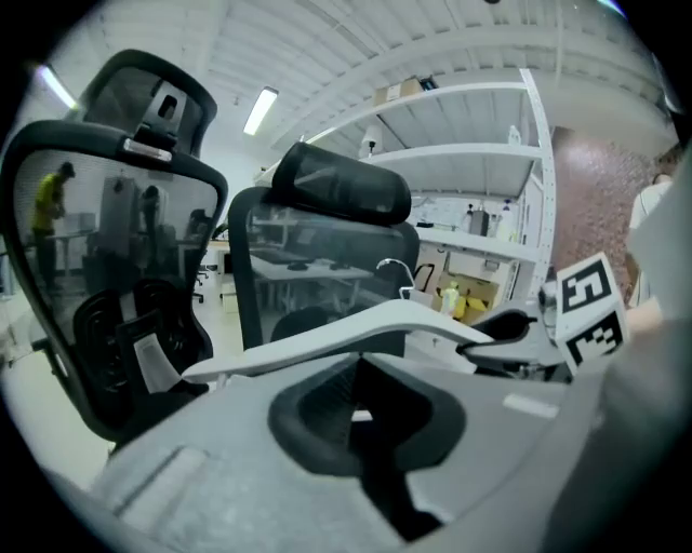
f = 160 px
Between the spot at (x=438, y=247) and the spot at (x=488, y=362), the nearer to the camera turns out to be the spot at (x=488, y=362).
The spot at (x=336, y=206) lies at roughly 0.390 m from the camera.
The camera's distance to the spot at (x=366, y=324) comes out to 0.164 m.
The spot at (x=284, y=325) sits deeper in the scene than the spot at (x=463, y=350), by 0.156 m.
The estimated distance from the spot at (x=463, y=350) to the spot at (x=215, y=223) is 0.608 m.
The range from the camera to the spot at (x=215, y=223) is 0.364 m.
